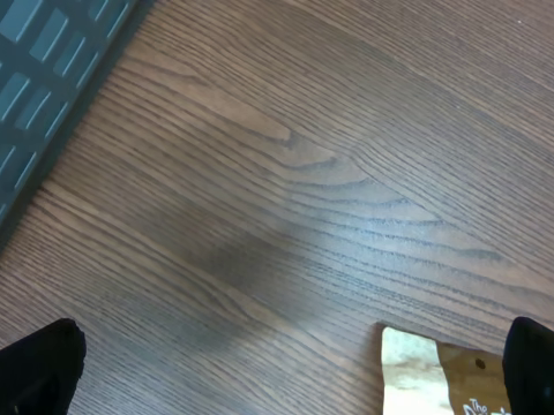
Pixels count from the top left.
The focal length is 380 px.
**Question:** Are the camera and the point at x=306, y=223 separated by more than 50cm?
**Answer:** no

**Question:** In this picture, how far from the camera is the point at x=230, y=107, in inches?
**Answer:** 11.4in

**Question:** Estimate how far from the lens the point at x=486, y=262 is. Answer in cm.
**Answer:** 28.7cm

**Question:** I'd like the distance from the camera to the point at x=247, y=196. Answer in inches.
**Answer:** 11.3in

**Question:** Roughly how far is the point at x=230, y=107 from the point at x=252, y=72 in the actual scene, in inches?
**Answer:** 1.3in

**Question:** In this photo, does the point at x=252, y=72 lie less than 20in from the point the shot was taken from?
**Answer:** yes

